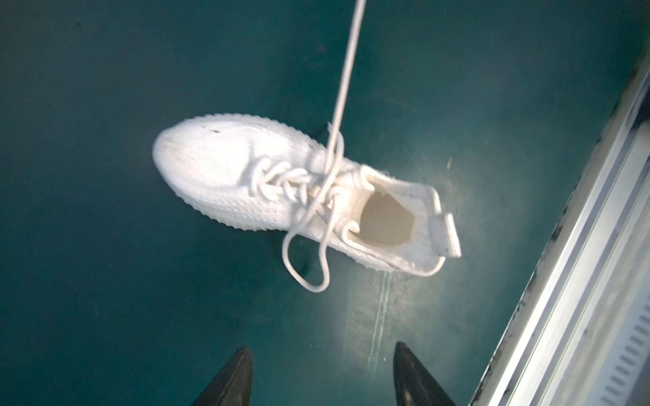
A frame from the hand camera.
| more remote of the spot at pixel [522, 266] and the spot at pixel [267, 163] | the spot at pixel [522, 266] |
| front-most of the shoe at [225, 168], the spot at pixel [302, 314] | the shoe at [225, 168] |
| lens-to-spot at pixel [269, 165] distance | 0.180 m |
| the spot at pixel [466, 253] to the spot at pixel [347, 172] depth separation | 0.059 m |
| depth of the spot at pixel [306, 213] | 0.173 m |
